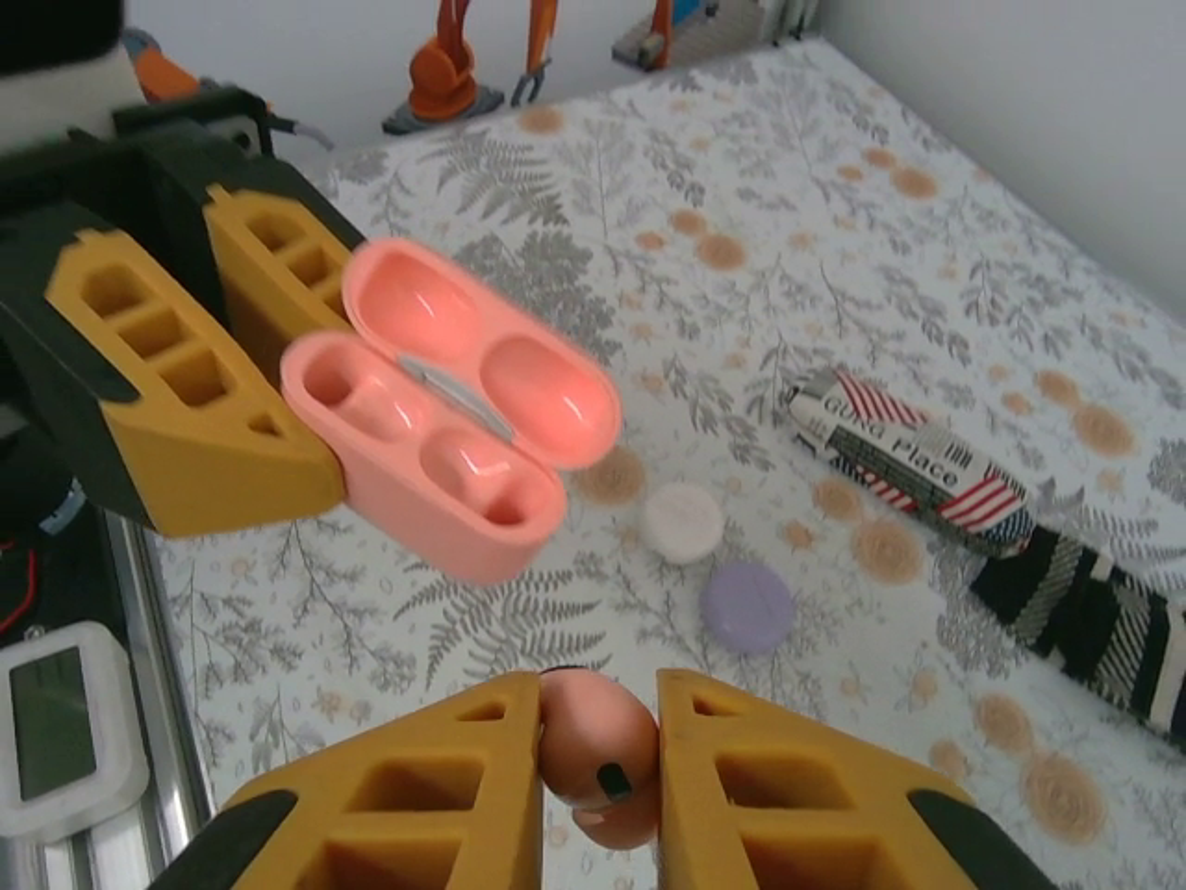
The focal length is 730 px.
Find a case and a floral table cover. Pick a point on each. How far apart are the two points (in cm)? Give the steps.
Case: at (451, 406), depth ≈ 14.0 cm
Floral table cover: at (731, 227), depth ≈ 58.6 cm
Difference in the image plane ≈ 21.6 cm
Depth difference = 58.6 − 14.0 = 44.6 cm
Straight-line distance = √(difference in the image plane² + depth difference²) = √(21.6² + 44.6²) = 49.6 cm
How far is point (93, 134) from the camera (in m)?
0.164
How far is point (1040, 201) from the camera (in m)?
0.662
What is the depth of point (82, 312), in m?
0.127
